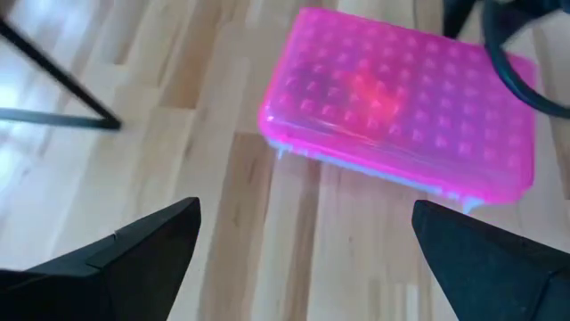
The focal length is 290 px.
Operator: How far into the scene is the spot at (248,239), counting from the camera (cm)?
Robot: It's roughly 24.7 cm from the lens.
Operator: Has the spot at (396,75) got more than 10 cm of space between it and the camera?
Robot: Yes
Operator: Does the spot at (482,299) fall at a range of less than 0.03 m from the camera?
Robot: No
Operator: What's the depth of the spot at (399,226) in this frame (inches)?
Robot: I'd say 9.8 in.
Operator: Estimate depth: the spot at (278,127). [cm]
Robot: I'd say 21.2 cm.
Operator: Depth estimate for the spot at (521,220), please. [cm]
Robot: About 25.1 cm.
